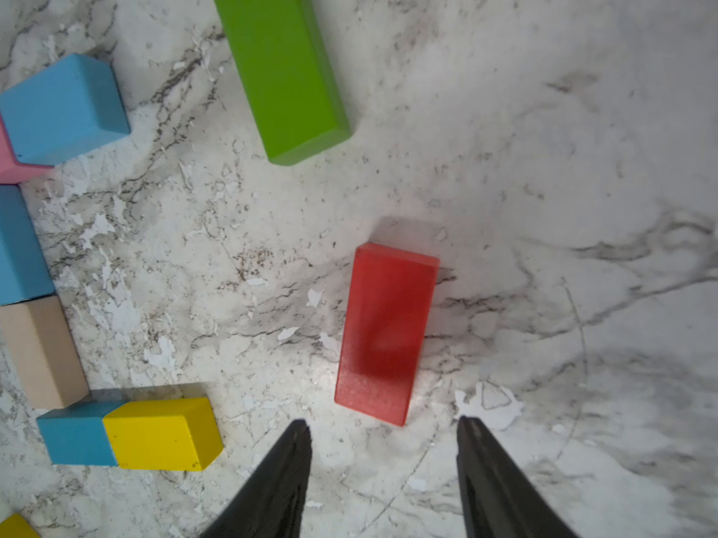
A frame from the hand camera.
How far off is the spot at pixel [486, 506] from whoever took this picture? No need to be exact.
Roughly 0.07 m

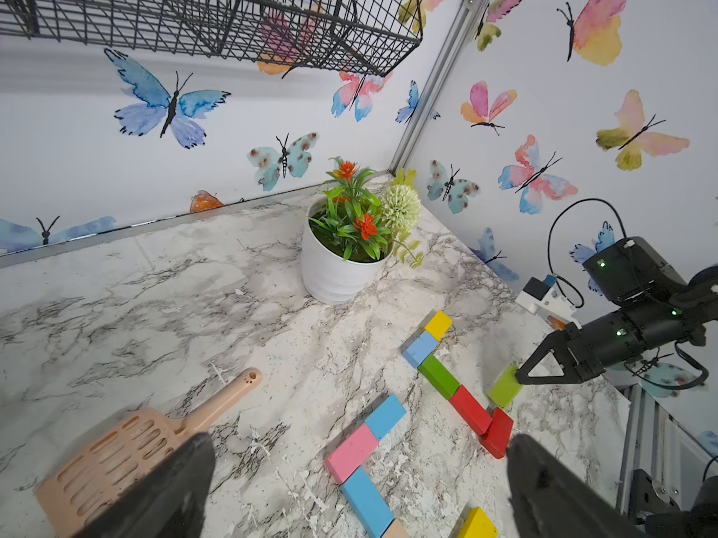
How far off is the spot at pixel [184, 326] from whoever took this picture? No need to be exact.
Roughly 0.37 m

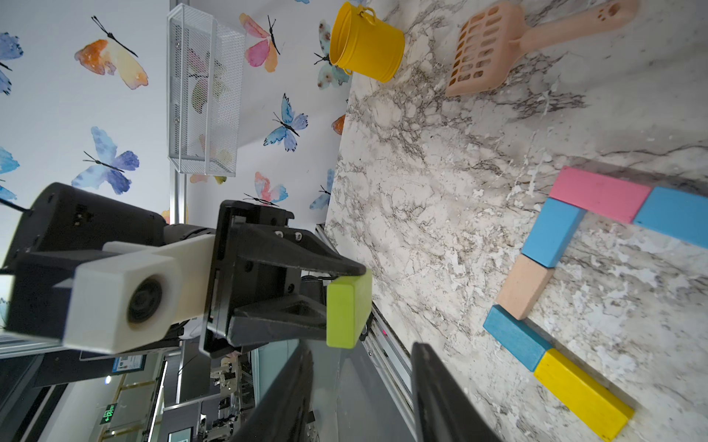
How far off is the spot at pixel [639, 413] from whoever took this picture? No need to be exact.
Roughly 0.19 m

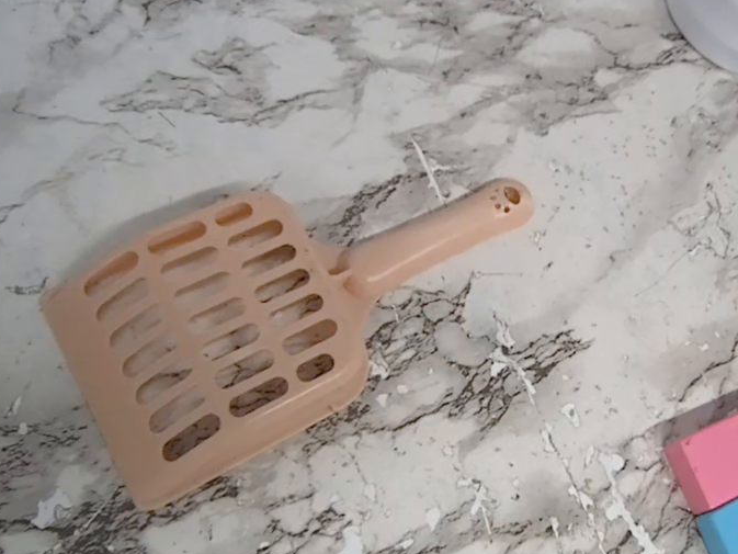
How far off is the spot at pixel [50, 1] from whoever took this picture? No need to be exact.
Roughly 0.35 m

